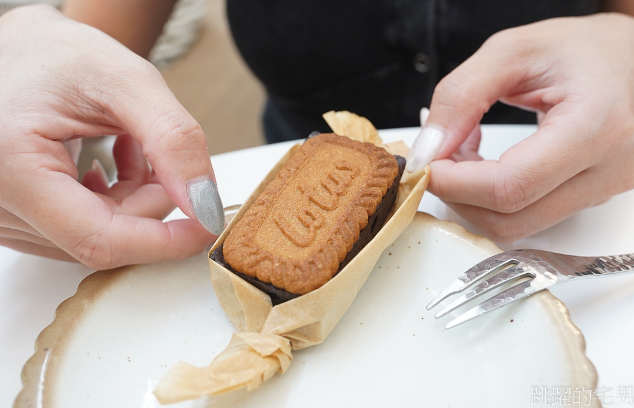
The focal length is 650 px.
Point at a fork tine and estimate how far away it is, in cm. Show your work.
Location: (499, 301)
Edge pixels: (444, 326), (546, 286)
Size in pixels = sqrt((546 - 444)^2 + (326 - 286)^2) = 110 px
Physical size ≈ 3.4 cm
Depth = focal length * physical size / size in pixels = 650 * 3.4 / 110 = 20.1 cm
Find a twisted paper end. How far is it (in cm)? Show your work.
Location: (227, 369)
Edge pixels: (155, 395), (290, 346)
Size in pixels = sqrt((290 - 155)^2 + (395 - 346)^2) = 144 px
Physical size ≈ 4.1 cm
Depth = focal length * physical size / size in pixels = 650 * 4.1 / 144 = 18.5 cm
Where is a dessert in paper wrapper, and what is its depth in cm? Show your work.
Location: (293, 314)
Edge pixels: (167, 403), (405, 147)
Size in pixels = sqrt((405 - 167)^2 + (403 - 147)^2) = 350 px
Physical size ≈ 10.7 cm
Depth = focal length * physical size / size in pixels = 650 * 10.7 / 350 = 19.9 cm
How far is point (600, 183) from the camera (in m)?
0.239
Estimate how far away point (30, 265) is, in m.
0.248
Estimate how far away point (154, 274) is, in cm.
22.4
